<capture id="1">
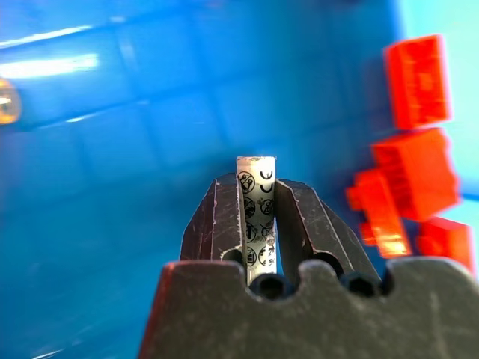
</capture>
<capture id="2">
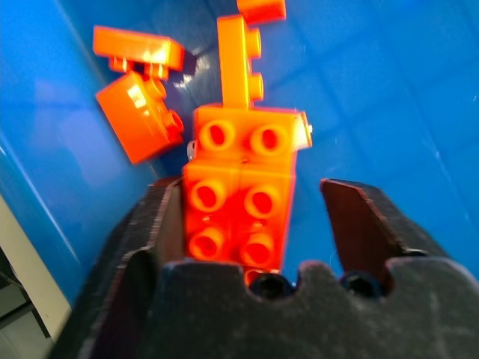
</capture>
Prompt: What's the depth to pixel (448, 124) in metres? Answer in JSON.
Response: {"answer_m": 0.108}

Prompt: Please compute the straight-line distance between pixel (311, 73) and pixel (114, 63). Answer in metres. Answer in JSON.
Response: {"answer_m": 0.075}

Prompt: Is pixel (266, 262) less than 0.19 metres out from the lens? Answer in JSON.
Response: {"answer": true}

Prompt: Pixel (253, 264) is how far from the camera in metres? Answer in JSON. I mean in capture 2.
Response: {"answer_m": 0.095}

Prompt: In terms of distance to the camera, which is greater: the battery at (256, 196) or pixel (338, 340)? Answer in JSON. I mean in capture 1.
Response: {"answer": "battery at (256, 196)"}

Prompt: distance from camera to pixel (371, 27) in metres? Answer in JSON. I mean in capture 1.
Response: {"answer_m": 0.115}

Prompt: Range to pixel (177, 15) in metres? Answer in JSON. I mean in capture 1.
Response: {"answer_m": 0.105}

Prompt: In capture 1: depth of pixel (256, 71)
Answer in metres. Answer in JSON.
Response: {"answer_m": 0.111}

